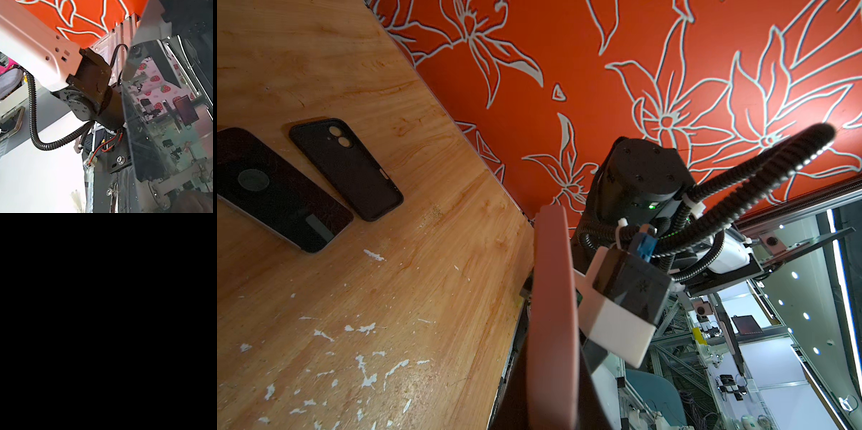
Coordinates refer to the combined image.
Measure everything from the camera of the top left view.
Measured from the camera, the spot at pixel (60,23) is 0.75 m away.
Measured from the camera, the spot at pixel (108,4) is 0.70 m away.
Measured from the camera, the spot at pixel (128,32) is 0.69 m away.
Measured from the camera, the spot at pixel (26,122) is 0.82 m away.
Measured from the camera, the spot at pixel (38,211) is 0.57 m away.
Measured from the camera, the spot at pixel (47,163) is 0.64 m away.
